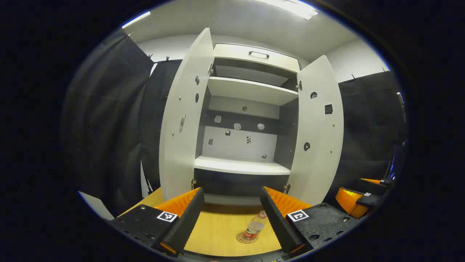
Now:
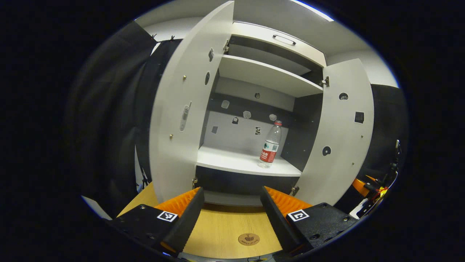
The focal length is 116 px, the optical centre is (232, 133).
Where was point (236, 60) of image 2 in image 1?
[220, 81]
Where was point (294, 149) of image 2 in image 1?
[283, 152]
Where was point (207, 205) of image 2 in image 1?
[207, 206]
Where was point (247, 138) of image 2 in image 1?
[240, 147]
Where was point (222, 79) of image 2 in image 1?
[213, 97]
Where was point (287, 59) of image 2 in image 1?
[265, 72]
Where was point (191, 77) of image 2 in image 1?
[185, 97]
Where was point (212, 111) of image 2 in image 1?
[207, 126]
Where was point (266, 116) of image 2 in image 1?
[255, 126]
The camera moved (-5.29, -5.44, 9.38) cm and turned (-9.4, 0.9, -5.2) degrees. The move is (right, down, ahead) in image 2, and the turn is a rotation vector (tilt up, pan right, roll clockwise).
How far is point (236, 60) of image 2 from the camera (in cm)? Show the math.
Same point in image 1: (220, 81)
Lens distortion: too large to triangulate
Depth ≈ 38.5 cm
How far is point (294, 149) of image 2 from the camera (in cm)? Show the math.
Same point in image 1: (283, 152)
Lens distortion: too large to triangulate
Depth ≈ 57.9 cm
